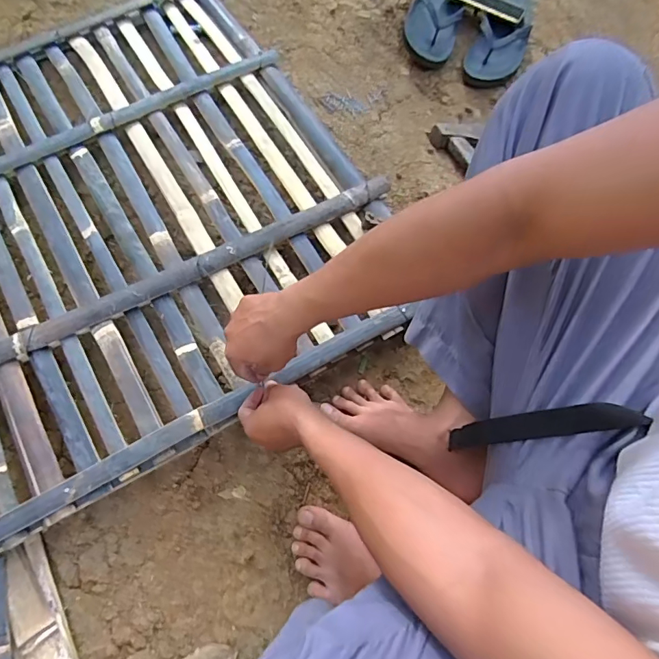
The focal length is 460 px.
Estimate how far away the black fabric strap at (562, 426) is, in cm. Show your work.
Edges: (449, 437), (651, 418)
Physical span ≈ 18.6 cm
Span in pixels = sqrt((651 - 449)^2 + (437 - 418)^2) = 203 px
Distance from the camera = focal length * physical span / span in pixels = 460 * 18.6 / 203 = 42.1 cm
